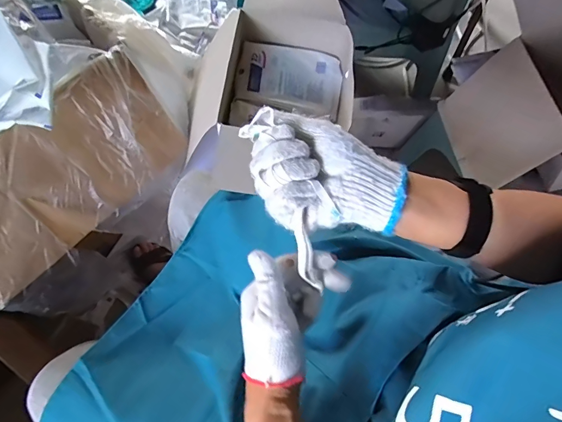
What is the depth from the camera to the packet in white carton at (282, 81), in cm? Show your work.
Edge pixels: (236, 69), (341, 88)
Actual size across the line of sight: about 20.3 cm
Size in the image = sqrt((341 - 236)^2 + (88 - 69)^2) = 107 px
Focal length: about 370 px
Distance from the camera = focal length * actual size / size in the image = 370 * 20.3 / 107 = 70.2 cm
